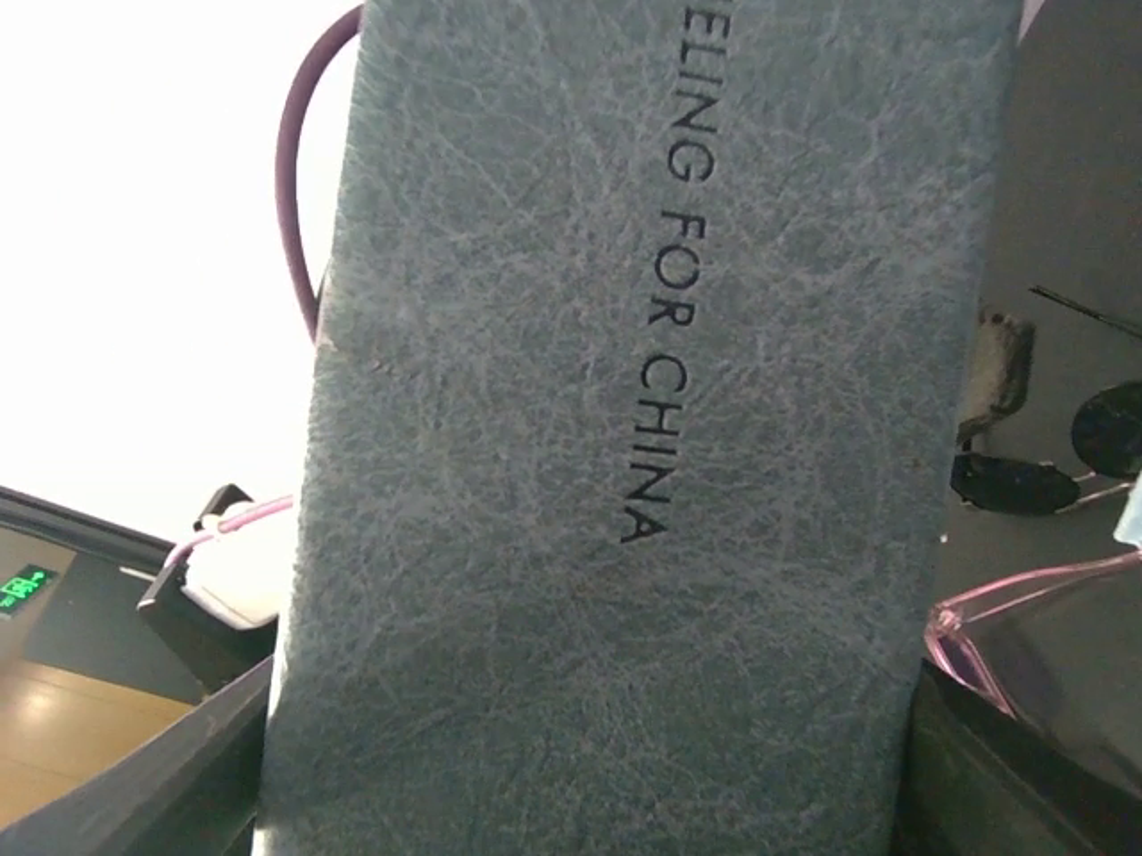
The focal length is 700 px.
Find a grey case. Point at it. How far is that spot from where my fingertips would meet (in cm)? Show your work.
Where the fingertips would meet: pixel (584, 673), depth ≈ 9.6 cm
Grey case: pixel (648, 311), depth ≈ 7.3 cm
Forward = object depth - fingertip depth = 7.3 - 9.6 = -2.3 cm
Right of the fingertips ≈ 0.6 cm
Down from the fingertips ≈ -4.6 cm
Distance = √(forward² + right² + down²) = √((-2.3)² + 0.6² + (-4.6)²) = 5.2 cm
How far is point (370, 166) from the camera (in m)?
0.071
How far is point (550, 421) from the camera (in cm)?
7.2
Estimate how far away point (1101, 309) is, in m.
0.383
